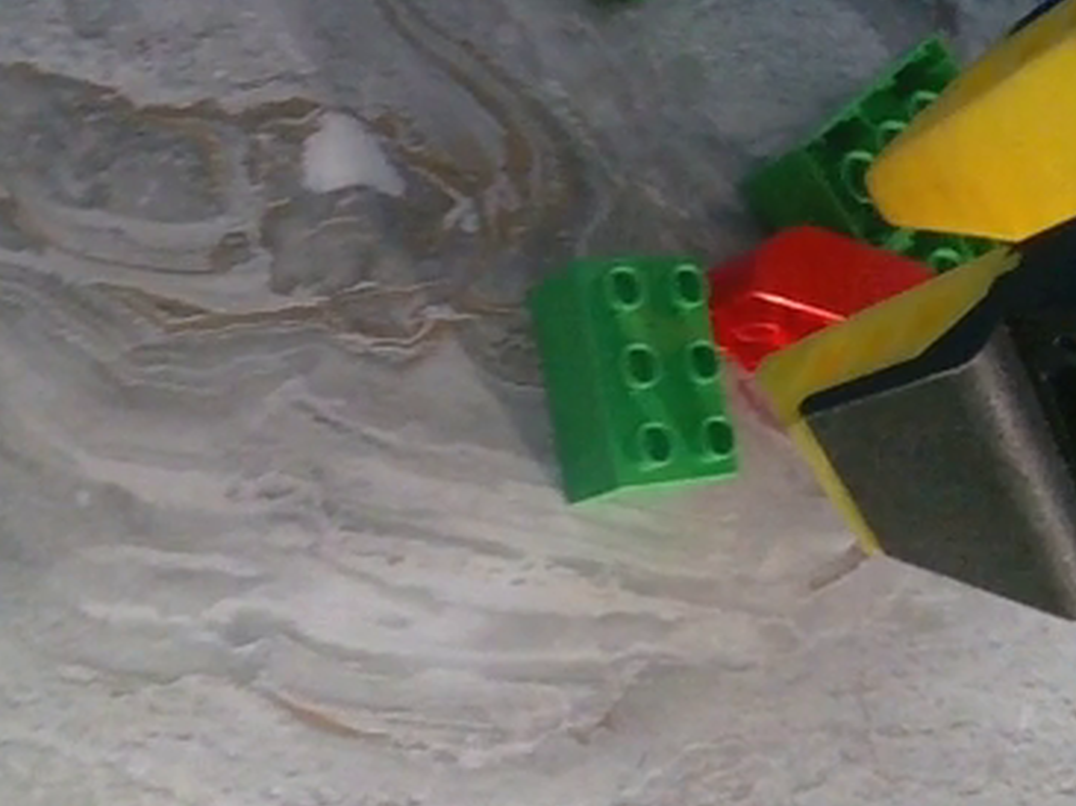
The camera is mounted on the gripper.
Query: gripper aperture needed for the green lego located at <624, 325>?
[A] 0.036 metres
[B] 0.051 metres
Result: [A]
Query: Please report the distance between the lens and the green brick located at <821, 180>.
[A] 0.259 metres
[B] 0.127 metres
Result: [A]
